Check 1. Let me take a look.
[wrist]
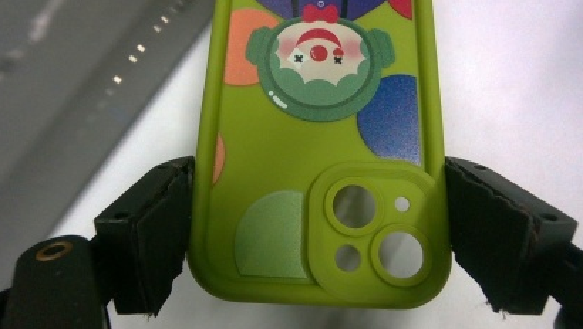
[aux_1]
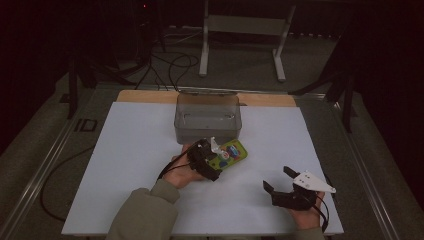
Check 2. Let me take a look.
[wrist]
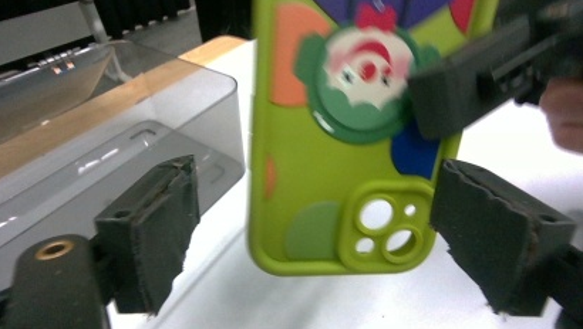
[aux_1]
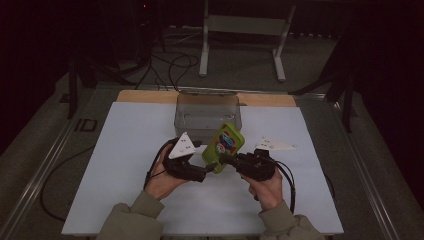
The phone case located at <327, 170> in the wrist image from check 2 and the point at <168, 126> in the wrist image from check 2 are 11.9 inches apart.
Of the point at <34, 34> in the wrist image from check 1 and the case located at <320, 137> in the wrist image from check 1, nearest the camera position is the case located at <320, 137> in the wrist image from check 1.
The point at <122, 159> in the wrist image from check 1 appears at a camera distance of 5.6 inches.
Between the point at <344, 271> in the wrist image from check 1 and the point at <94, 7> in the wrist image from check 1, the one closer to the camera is the point at <344, 271> in the wrist image from check 1.
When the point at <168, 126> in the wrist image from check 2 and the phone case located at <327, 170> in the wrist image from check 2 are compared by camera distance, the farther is the point at <168, 126> in the wrist image from check 2.
